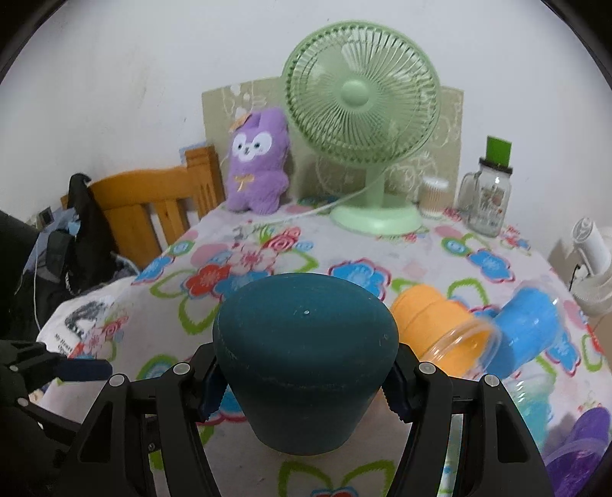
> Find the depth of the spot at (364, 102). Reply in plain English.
It's about 22.7 centimetres away.
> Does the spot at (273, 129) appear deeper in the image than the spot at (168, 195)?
No
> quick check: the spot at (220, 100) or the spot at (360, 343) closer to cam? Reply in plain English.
That would be the spot at (360, 343).
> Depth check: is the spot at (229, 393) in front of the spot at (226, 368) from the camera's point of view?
No
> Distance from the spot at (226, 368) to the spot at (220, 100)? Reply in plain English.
Estimated: 57.9 centimetres.
